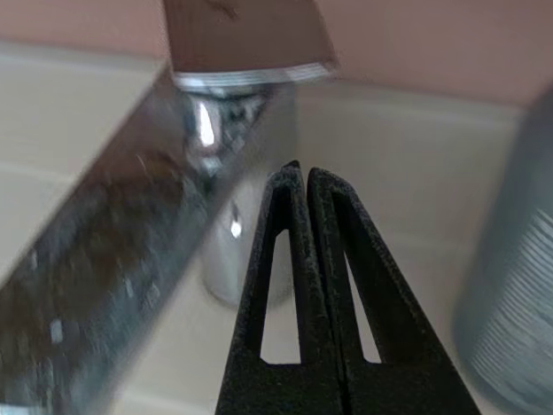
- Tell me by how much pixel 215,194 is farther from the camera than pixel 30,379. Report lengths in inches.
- About 1.9 inches
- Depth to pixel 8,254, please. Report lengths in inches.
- About 11.3 inches
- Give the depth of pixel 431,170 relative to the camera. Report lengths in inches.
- About 10.0 inches
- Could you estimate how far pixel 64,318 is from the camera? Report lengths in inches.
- About 5.0 inches
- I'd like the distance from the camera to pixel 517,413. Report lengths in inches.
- About 8.4 inches
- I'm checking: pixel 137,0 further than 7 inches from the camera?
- Yes
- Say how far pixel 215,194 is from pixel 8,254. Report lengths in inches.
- About 6.9 inches
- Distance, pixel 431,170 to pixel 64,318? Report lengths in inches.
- About 7.0 inches
